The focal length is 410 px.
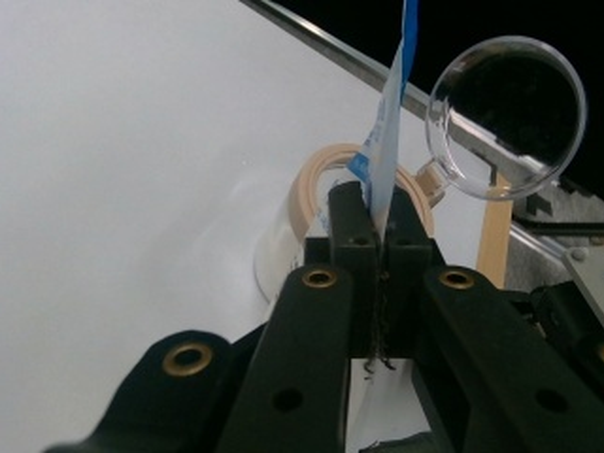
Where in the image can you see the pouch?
(389,133)

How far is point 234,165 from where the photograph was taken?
0.31 meters

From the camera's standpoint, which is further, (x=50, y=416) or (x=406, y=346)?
(x=50, y=416)

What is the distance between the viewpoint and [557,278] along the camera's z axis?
4.375ft

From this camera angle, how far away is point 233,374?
0.202ft

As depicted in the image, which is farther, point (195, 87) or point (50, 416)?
point (195, 87)

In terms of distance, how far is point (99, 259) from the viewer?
0.810 ft

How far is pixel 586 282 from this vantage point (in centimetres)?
15.6

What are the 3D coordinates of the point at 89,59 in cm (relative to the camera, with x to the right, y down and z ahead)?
(-15.4, -12.2, 31.1)

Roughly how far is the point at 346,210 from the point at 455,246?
28.2 centimetres

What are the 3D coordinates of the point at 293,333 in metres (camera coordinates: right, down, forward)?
(-0.001, 0.016, 0.064)

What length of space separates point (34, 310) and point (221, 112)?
18.8cm

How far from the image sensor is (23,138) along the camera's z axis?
0.27m

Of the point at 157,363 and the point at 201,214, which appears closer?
the point at 157,363

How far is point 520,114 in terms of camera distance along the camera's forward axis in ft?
0.66

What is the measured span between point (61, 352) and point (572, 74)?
0.28m

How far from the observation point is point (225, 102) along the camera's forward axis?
1.107 feet

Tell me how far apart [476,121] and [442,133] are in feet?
0.06
